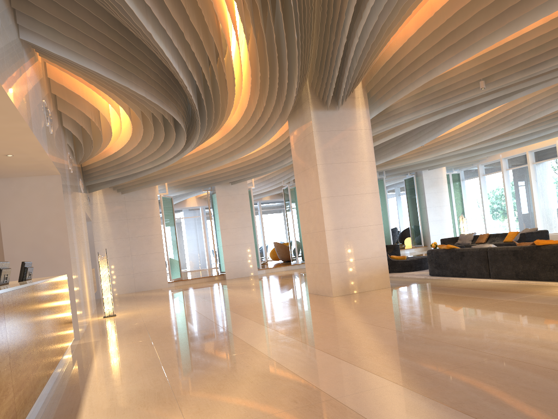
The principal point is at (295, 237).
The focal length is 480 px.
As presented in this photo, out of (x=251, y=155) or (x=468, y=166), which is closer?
(x=251, y=155)

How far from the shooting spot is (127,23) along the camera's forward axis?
5373 mm

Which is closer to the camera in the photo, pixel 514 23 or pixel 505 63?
pixel 514 23

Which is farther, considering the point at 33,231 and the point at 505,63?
the point at 505,63

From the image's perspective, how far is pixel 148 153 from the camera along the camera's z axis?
11972 mm

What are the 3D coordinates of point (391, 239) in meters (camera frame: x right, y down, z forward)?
(4.14, 0.10, 20.89)

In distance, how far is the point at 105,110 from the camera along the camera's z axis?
9.40 meters

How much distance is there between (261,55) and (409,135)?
6.73m

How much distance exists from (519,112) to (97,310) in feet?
39.0

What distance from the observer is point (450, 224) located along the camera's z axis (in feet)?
71.0

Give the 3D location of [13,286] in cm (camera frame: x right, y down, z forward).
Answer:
(-209, 36, 359)

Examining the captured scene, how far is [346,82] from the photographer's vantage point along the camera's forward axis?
8.24 metres

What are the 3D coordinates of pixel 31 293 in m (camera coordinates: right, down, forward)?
(-2.16, 0.46, 3.95)

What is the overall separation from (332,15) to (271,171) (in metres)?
10.2

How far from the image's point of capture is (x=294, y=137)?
9976mm

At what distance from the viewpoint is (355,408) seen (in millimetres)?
3159

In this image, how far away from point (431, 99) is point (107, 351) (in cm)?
766

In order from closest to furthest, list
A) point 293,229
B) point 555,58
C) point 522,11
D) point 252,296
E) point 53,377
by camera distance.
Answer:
point 53,377, point 522,11, point 555,58, point 252,296, point 293,229

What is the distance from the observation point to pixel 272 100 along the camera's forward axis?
9020 millimetres

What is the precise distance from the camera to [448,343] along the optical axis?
4558 mm

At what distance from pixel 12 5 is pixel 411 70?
5.77 m

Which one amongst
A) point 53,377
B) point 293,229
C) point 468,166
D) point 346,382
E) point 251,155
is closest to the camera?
point 346,382

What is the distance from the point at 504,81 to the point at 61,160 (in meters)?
7.87
